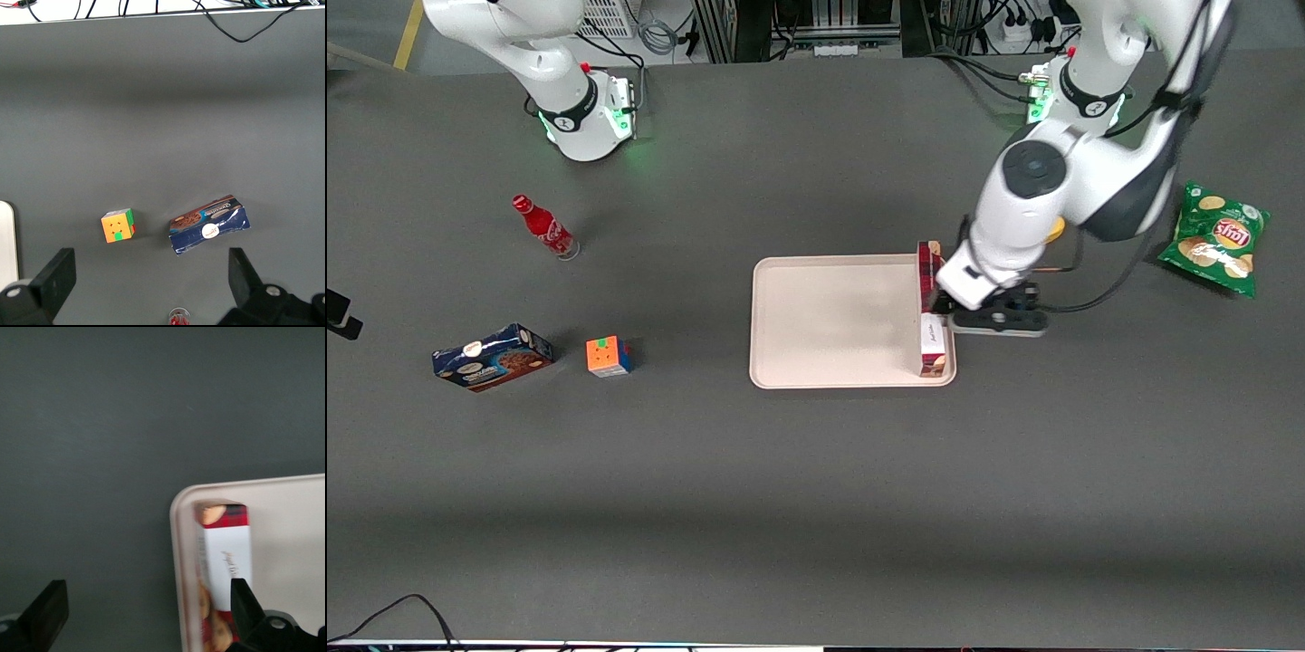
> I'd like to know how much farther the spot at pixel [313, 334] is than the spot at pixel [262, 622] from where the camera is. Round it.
around 22 cm
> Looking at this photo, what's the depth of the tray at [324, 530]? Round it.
around 35 cm
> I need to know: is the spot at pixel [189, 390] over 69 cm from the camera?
no
